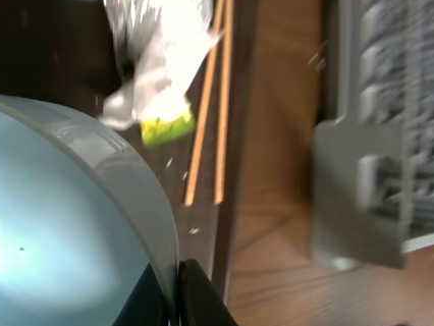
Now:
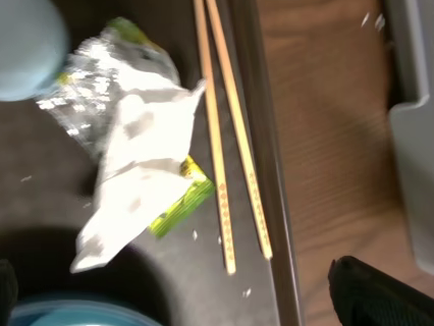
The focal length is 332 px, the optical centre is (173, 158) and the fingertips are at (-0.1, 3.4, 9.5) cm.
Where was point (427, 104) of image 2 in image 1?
[342, 121]
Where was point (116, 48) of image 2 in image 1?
out of view
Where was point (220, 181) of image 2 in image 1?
[200, 124]
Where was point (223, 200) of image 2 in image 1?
[198, 141]
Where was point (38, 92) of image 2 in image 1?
out of view
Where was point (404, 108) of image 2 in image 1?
[326, 125]
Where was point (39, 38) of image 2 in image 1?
out of view
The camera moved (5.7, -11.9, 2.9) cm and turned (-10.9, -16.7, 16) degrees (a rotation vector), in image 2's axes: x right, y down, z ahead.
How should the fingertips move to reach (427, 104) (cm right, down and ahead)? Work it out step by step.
In image 1: (342, 121)
Lens distortion: small
Corrected for the turn = (342, 121) rotated by (10.9, 16.7, -16) degrees = (472, -38)
Shift in y = -38 - 104 = -142 px
Pixels from centre = -38 - 158 = -196 px
Depth = (focal length * move down - pixels from centre * move ahead) / shift = (332 * (-11.9) - (-196) * 2.9) / (-142) = (-3950.8 - (-568.4)) / (-142) = -3382.4 / (-142) = 23.8 cm
Right of the camera ≈ 18.4 cm
Down from the camera ≈ -3.9 cm
Offset = (right, down, depth) - fingertips = (18.4, -3.9, 23.8) - (-0.1, 3.4, 9.5) = (18.5, -7.3, 14.3) cm
Is that point where the fingertips would close? no
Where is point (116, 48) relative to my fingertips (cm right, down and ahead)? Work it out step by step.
In image 1: out of view, so can't triangulate
Estimated depth ≈ 19.1 cm
Right of the camera = (x - centre x) * depth / focal length = (116 - 173) * 19.1 / 332 = -3.3 cm
Down from the camera = (y - centre y) * depth / focal length = (48 - 158) * 19.1 / 332 = -6.3 cm
Offset = (right, down, depth) - fingertips = (-3.3, -6.3, 19.1) - (-0.1, 3.4, 9.5) = (-3.2, -9.7, 9.6) cm
Is that point where the fingertips would close? no
